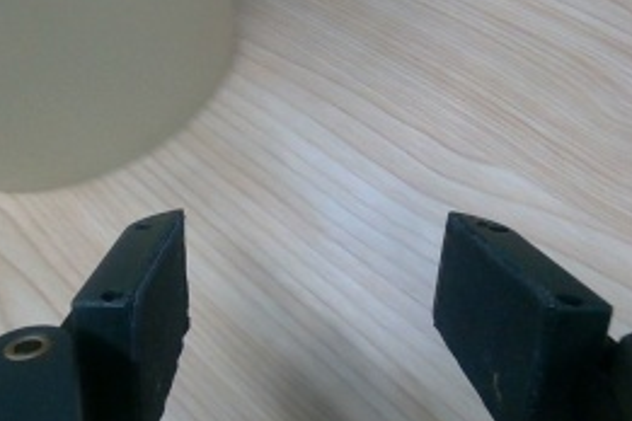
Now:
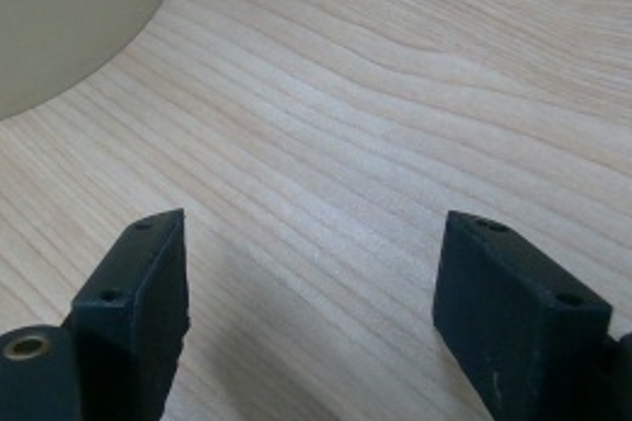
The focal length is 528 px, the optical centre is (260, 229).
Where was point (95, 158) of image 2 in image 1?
hidden
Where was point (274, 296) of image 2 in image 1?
[340, 397]
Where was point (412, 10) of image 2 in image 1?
[466, 119]
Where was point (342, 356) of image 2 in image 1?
out of view
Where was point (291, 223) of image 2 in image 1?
[355, 325]
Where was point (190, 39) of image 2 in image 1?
[252, 123]
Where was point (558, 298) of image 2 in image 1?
on the gripper
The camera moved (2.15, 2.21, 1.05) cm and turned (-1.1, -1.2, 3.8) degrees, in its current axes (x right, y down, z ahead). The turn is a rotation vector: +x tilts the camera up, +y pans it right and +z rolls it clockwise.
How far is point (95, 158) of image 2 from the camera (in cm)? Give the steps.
In image 1: hidden, so can't triangulate
Depth by eye: about 15.3 cm
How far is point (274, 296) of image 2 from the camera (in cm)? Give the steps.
In image 1: (340, 397)
Lens distortion: small
Without the rotation = (340, 397) rotated by (1.1, 1.2, -3.8) degrees = (361, 380)
Shift in x = 361 - 274 = 87 px
Pixels from centre = 361 - 260 = 101 px
Depth = (focal length * move right - pixels from centre * move ahead) / shift = (528 * 2.15 - 101 * 1.05) / 87 = (1135.2 - 106.05) / 87 = 1029.15 / 87 = 11.8 cm
